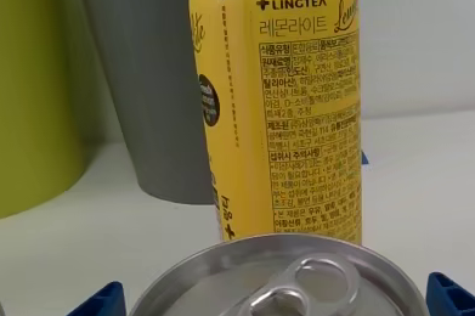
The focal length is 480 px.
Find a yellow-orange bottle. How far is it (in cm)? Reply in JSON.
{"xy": [275, 21], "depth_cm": 15.0}
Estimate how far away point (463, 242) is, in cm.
28.5
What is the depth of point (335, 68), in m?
0.16
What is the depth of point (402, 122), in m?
0.50
